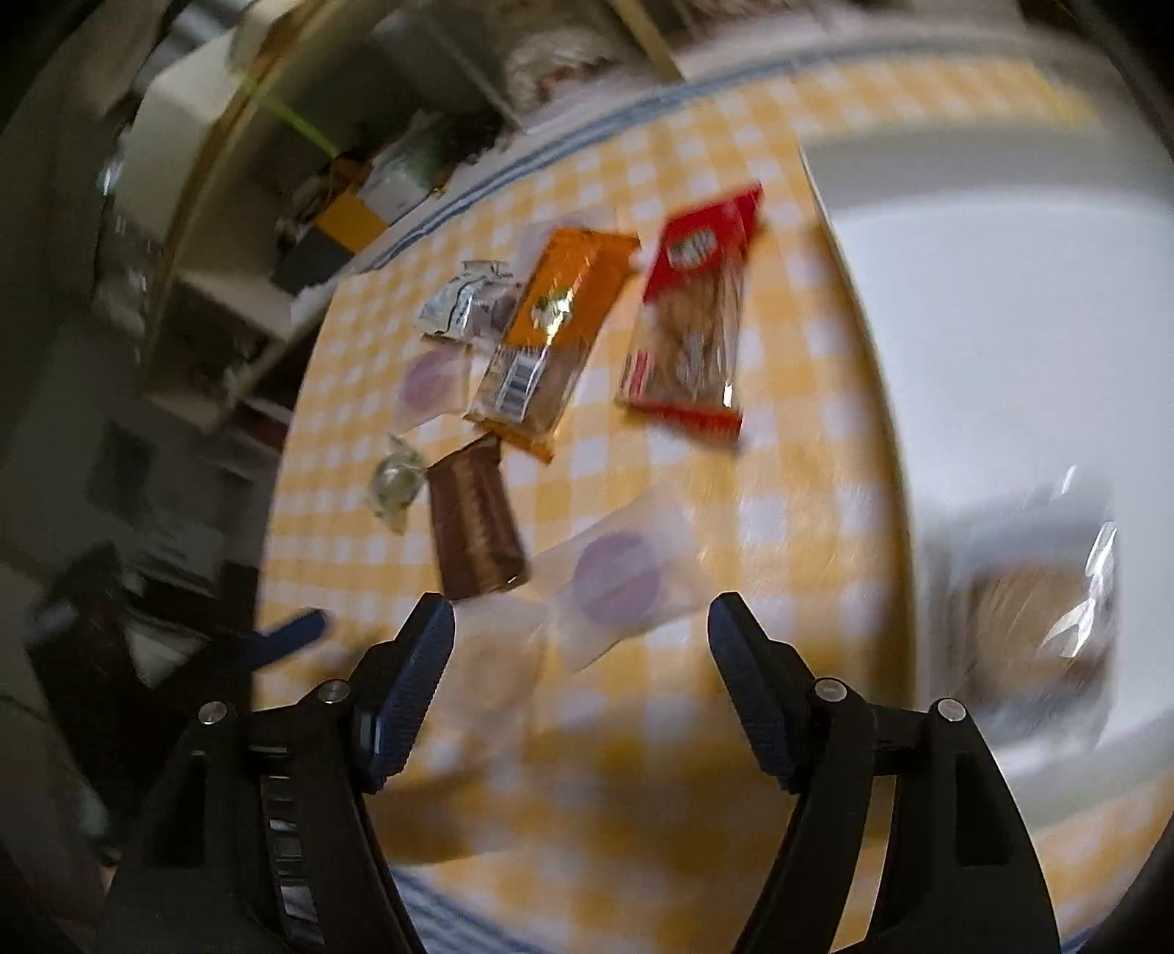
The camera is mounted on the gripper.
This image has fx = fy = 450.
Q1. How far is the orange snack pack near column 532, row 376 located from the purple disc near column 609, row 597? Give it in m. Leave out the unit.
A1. 0.103

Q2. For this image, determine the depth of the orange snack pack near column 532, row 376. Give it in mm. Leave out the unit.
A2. 200

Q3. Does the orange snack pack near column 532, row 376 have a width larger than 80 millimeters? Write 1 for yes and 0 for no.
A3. 0

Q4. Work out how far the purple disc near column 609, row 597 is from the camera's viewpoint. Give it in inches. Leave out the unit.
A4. 6.9

